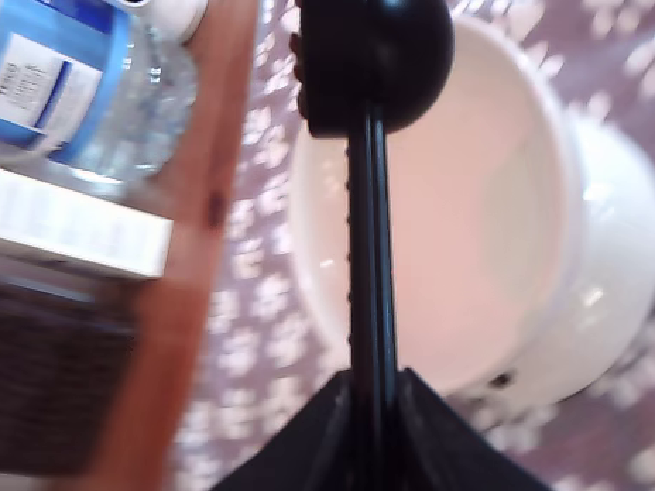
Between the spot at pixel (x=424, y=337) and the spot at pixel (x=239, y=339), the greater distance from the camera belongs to the spot at pixel (x=239, y=339).
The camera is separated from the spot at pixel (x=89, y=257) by 0.518 m.
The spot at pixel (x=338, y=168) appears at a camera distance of 0.250 m.
